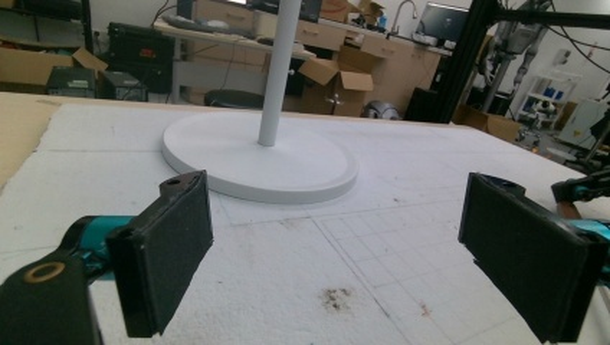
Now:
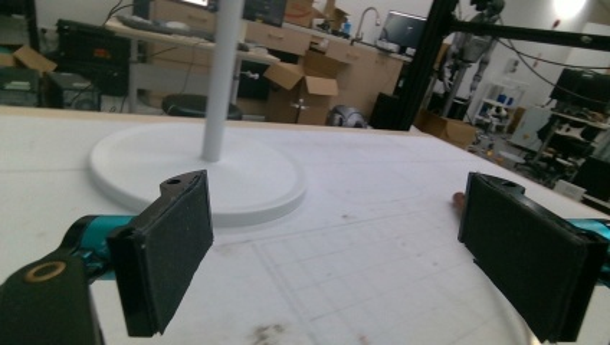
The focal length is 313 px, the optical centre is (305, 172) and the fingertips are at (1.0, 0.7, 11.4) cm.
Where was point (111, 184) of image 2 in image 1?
[184, 164]
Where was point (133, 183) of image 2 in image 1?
[202, 163]
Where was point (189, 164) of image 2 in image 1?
[248, 148]
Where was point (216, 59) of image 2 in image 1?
[275, 51]
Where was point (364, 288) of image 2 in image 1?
[421, 263]
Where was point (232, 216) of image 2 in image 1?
[292, 194]
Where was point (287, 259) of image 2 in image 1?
[346, 234]
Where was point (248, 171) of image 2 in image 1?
[301, 156]
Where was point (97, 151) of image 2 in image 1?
[167, 135]
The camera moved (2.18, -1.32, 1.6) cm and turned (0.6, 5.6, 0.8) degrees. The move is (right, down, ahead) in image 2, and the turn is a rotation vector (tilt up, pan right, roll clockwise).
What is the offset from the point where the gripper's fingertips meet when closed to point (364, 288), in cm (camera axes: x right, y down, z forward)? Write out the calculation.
Same point in image 1: (421, 263)
Lens distortion: small
With the camera's turn undone = (421, 263) rotated by (-0.6, -5.6, -0.8) degrees = (389, 262)
Shift in y = 262 - 288 = -26 px
Pixels from centre = 262 - 172 = 90 px
Depth = (focal length · move down - pixels from centre · move ahead) / shift = (313 · (-1.32) - 90 · 1.6) / (-26) = (-413.16 - 144) / (-26) = -557.16 / (-26) = 21.4 cm
Right of the camera = (x - centre x) · depth / focal length = (364 - 305) · 21.4 / 313 = 4.0 cm
Down from the camera = (y - centre y) · depth / focal length = (288 - 172) · 21.4 / 313 = 7.9 cm
Offset = (right, down, depth) - fingertips = (4.0, 7.9, 21.4) - (1.0, 0.7, 11.4) = (3.0, 7.2, 10.0) cm
Would closing now pinch that exact spot? no
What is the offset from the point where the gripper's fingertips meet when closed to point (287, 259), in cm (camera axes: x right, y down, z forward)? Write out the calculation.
Same point in image 1: (346, 234)
Lens distortion: small
With the camera's turn undone = (346, 234) rotated by (-0.6, -5.6, -0.8) degrees = (316, 237)
Shift in x = 316 - 287 = 29 px
Pixels from centre = 316 - 305 = 11 px
Depth = (focal length · move right - pixels from centre · move ahead) / shift = (313 · 2.18 - 11 · 1.6) / 29 = (682.34 - 17.6) / 29 = 664.74 / 29 = 22.9 cm
Right of the camera = (x - centre x) · depth / focal length = (287 - 305) · 22.9 / 313 = -1.3 cm
Down from the camera = (y - centre y) · depth / focal length = (259 - 172) · 22.9 / 313 = 6.4 cm
Offset = (right, down, depth) - fingertips = (-1.3, 6.4, 22.9) - (1.0, 0.7, 11.4) = (-2.3, 5.7, 11.5) cm
Would closing now pinch that exact spot? no
